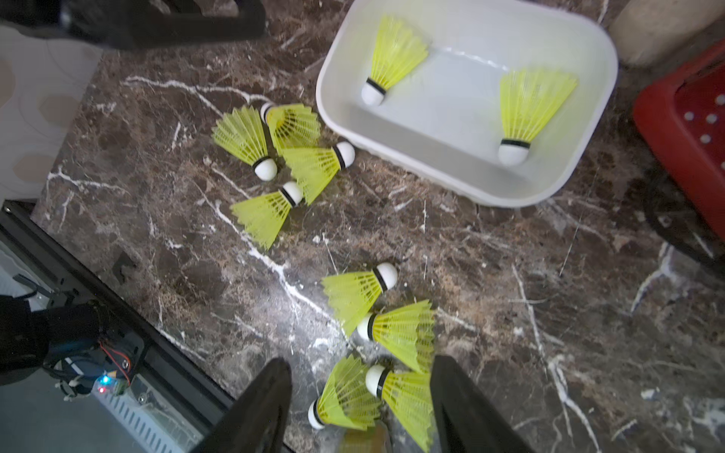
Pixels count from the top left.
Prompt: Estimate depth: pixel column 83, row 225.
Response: 41.3 centimetres

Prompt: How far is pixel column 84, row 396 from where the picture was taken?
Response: 37.4 centimetres

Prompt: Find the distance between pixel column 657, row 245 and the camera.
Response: 23.9 centimetres

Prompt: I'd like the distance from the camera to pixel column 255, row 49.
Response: 36.5 centimetres

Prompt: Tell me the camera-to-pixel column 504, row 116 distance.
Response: 25.6 centimetres

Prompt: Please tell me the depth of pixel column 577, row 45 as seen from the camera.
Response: 22.2 centimetres

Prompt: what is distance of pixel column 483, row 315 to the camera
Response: 26.7 centimetres

